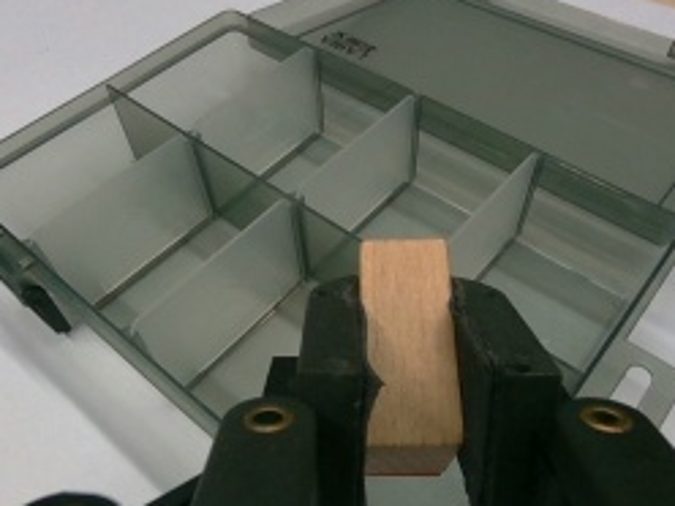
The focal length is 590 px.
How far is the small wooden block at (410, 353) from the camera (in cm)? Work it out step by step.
Real size ≈ 3.6 cm
Edges: (407, 239), (414, 476)
Size in the image = √((414 − 407)² + (476 − 239)²) = 237 px
Distance from the camera = focal length × real size ÷ size in the image = 590 × 3.6 ÷ 237 = 9.0 cm
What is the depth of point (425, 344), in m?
0.087
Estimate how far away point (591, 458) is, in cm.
6.2
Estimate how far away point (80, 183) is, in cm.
22.3
